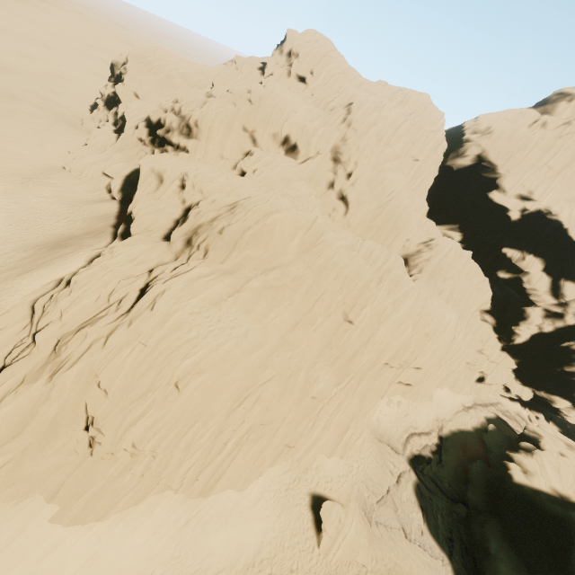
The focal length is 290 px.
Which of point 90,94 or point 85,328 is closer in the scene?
point 85,328

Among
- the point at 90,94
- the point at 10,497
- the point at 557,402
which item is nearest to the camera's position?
the point at 10,497

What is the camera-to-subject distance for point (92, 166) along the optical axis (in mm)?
38062

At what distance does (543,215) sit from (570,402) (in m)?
25.6

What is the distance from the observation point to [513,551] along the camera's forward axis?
23594 millimetres

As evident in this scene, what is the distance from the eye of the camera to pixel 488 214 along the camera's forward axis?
143 feet

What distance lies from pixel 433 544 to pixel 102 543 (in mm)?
24629

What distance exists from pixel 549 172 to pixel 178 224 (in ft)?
163

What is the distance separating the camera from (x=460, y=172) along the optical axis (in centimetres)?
4434

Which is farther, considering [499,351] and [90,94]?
[90,94]

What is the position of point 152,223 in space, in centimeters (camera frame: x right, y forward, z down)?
(-1190, 2531, -566)

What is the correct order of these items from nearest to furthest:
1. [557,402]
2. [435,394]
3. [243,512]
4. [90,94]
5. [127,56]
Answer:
[243,512] → [435,394] → [557,402] → [127,56] → [90,94]

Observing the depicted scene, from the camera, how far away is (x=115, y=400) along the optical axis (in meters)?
15.3

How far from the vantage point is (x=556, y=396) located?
39.6 metres

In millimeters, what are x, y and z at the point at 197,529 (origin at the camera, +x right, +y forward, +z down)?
(-5771, 18375, 15475)

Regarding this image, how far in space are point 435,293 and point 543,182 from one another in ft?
79.0

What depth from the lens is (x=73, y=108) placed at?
58344 mm

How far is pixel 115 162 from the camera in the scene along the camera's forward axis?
127 feet

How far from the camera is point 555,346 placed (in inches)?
1454

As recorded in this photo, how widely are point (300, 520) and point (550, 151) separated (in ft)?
179

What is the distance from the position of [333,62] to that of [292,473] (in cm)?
4989

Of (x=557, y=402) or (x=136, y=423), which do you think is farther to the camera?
(x=557, y=402)

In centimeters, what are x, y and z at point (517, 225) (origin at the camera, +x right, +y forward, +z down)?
(3299, 4131, -884)
